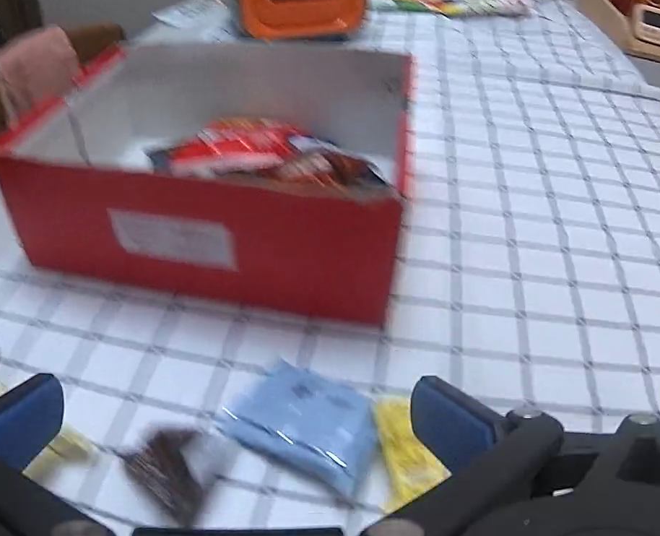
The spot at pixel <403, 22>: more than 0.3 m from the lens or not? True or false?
True
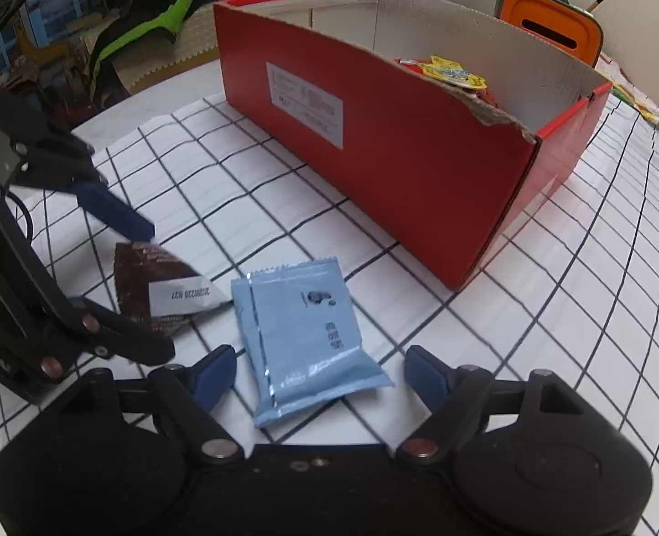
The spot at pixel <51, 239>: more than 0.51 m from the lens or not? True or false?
False
